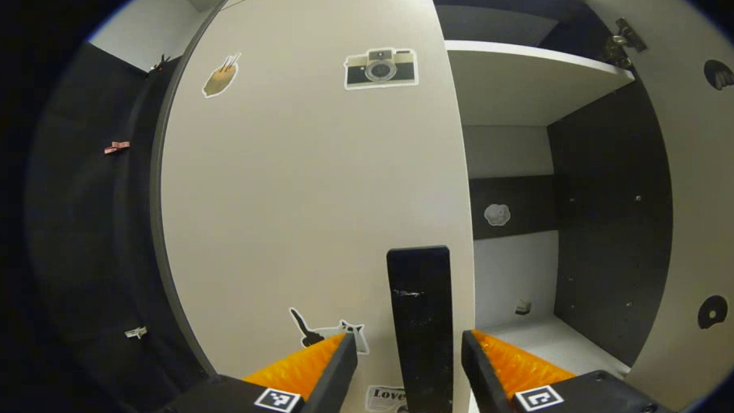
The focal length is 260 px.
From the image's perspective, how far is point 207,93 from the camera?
0.18 meters

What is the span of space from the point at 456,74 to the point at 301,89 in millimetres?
174

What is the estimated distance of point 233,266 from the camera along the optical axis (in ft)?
0.57

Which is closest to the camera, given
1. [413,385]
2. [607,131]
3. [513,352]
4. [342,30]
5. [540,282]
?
[513,352]

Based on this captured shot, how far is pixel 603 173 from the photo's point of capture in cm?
25.4

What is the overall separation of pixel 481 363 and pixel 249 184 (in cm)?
18.8

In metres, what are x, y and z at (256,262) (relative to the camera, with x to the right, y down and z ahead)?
(-0.081, 0.044, 0.171)

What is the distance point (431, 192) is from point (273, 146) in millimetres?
113

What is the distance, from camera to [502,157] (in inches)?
17.51

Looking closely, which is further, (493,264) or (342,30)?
(493,264)

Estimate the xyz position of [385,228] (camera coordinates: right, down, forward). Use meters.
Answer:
(0.011, 0.015, 0.157)

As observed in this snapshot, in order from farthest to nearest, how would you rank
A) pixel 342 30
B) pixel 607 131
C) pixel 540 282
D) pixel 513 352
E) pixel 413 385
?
pixel 540 282
pixel 607 131
pixel 342 30
pixel 413 385
pixel 513 352

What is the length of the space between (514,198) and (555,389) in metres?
0.46

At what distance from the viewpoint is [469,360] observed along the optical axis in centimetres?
11.1

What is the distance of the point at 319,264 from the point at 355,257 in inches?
0.98

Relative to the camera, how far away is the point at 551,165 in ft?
1.39

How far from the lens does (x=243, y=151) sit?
6.81 inches

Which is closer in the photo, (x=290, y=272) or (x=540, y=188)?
(x=290, y=272)

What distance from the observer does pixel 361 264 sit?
16.0cm

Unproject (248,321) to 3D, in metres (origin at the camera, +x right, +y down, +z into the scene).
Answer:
(-0.100, 0.102, 0.174)

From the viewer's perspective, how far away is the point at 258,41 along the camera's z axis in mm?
176

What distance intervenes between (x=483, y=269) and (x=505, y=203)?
6.11 inches

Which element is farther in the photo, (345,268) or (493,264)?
(493,264)
